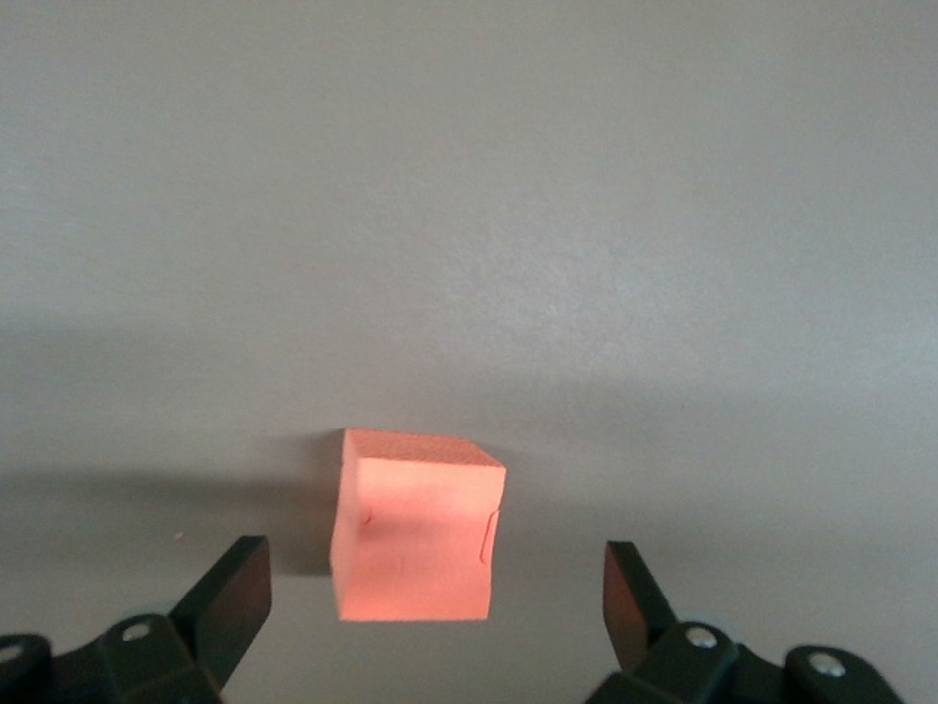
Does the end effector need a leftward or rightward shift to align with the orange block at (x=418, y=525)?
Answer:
Left.
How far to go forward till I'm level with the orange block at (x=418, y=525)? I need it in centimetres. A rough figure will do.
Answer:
5 cm.
